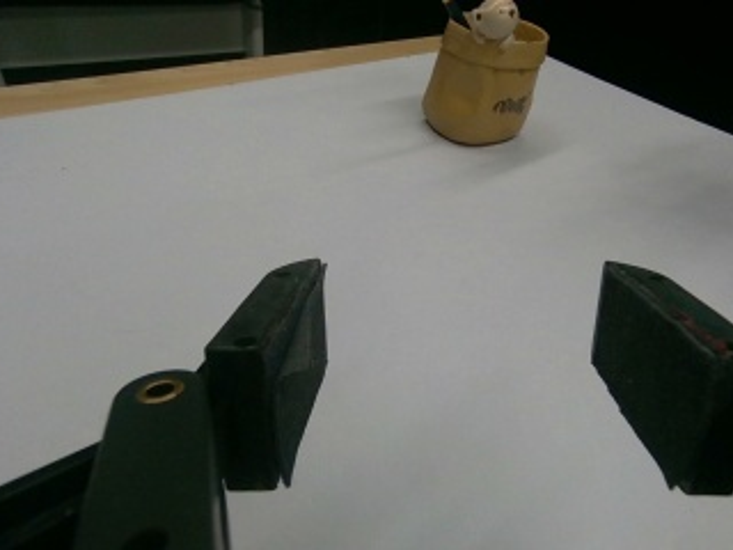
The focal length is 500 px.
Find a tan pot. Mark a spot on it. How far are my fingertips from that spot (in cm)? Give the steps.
Where the fingertips would meet: at (457, 303), depth ~ 11.2 cm
Tan pot: at (477, 99), depth ~ 35.4 cm
Ahead = object depth - fingertip depth = 35.4 - 11.2 = 24.2 cm
Right of the fingertips ~ 3.7 cm
Down from the fingertips ~ -13.1 cm
Total distance = sqrt(ahead**2 + right**2 + down**2) = sqrt(24.2**2 + 3.7**2 + (-13.1)**2) = 27.8 cm
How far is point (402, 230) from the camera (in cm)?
28.5
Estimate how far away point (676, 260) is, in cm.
30.9
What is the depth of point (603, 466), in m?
0.189
